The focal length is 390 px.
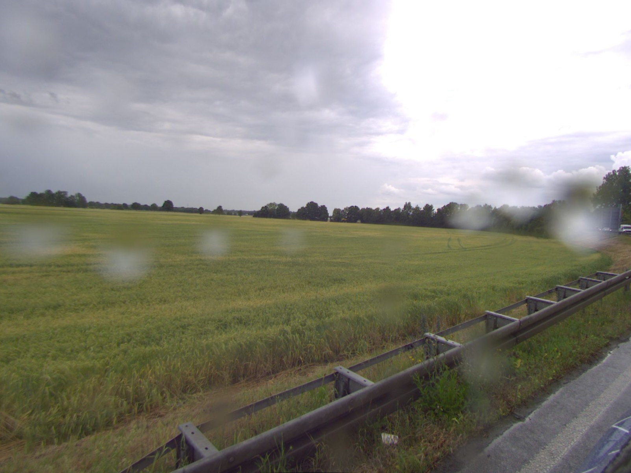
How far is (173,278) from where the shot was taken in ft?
46.1

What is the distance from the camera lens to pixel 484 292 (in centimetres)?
1369

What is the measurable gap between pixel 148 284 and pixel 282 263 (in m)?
9.23

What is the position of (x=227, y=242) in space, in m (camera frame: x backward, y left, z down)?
(-35.64, 8.01, 0.55)

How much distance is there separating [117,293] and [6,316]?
9.30 ft

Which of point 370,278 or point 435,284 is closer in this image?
point 435,284

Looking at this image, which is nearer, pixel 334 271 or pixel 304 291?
pixel 304 291

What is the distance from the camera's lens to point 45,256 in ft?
59.7

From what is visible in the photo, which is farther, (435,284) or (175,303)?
(435,284)

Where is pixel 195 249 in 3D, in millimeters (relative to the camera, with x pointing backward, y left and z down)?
(-26819, 8271, 841)

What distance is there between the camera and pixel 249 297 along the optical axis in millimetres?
11934

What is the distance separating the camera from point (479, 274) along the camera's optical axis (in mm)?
19514

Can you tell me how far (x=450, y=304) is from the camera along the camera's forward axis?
35.5ft

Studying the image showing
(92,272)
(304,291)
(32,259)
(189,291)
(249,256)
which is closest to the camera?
(189,291)

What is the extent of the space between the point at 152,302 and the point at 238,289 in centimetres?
286

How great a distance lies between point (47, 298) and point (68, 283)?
7.64ft

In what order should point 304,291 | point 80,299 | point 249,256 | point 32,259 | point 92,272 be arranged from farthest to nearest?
1. point 249,256
2. point 32,259
3. point 92,272
4. point 304,291
5. point 80,299

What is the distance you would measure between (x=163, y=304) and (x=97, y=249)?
15.6m

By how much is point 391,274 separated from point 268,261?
22.3 ft

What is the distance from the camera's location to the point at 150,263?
17.8m

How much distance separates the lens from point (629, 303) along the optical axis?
763 centimetres

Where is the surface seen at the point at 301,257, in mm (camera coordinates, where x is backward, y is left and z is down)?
(-24955, 864, 1306)

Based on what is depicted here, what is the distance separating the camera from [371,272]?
18545 mm
